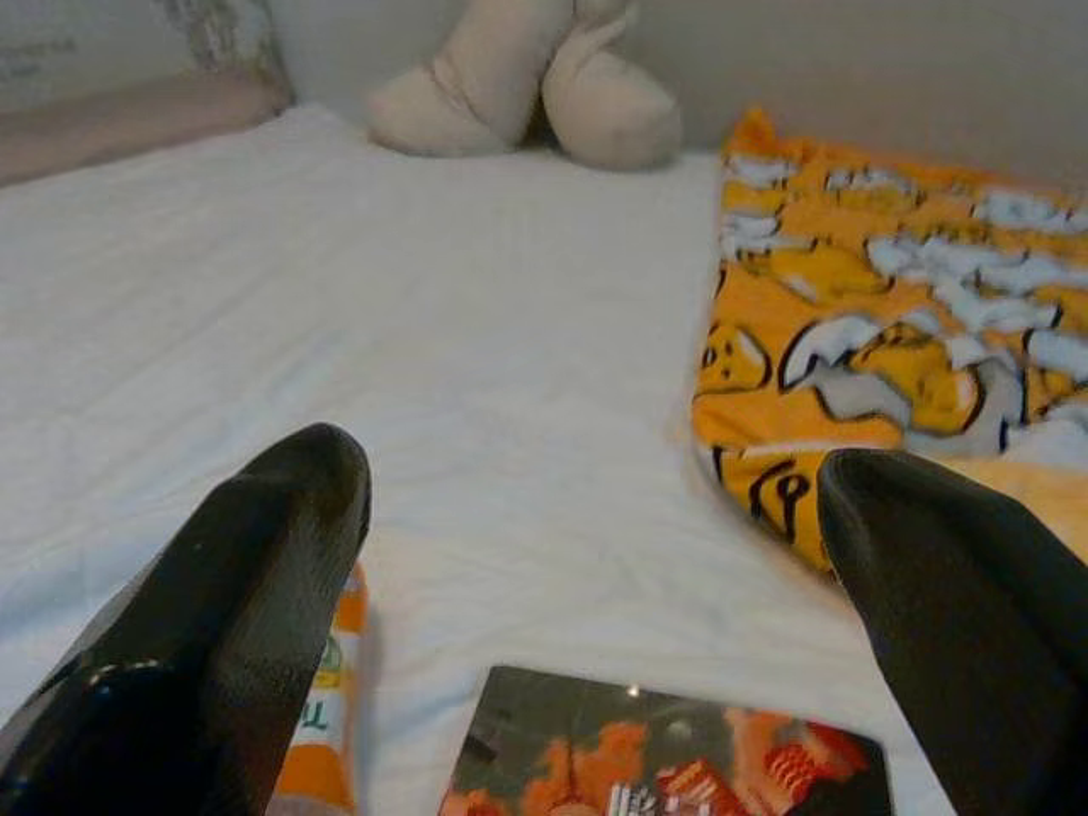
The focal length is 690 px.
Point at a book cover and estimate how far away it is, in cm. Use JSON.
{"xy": [680, 767], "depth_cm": 23.2}
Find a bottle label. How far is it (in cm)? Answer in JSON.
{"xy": [325, 723], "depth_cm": 21.7}
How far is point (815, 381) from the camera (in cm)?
45.0
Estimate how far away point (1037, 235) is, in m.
0.787
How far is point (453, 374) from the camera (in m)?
0.478
